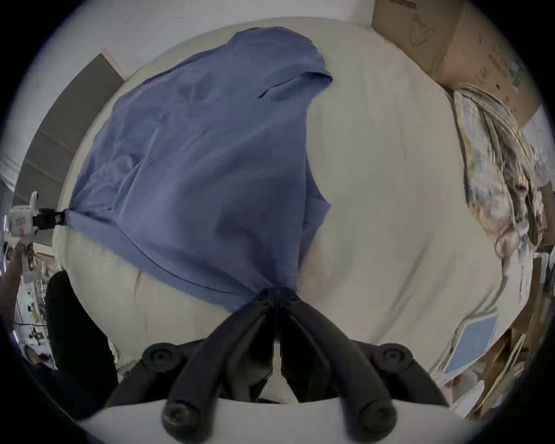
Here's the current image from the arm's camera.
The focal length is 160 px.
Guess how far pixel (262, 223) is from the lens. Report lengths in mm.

around 124 mm

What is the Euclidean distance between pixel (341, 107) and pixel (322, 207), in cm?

around 12.1 cm

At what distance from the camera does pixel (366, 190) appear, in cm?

around 12.0 cm

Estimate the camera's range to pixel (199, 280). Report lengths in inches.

around 4.8 in

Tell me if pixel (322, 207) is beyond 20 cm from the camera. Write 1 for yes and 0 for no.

0

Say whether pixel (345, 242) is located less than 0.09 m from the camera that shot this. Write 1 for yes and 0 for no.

0

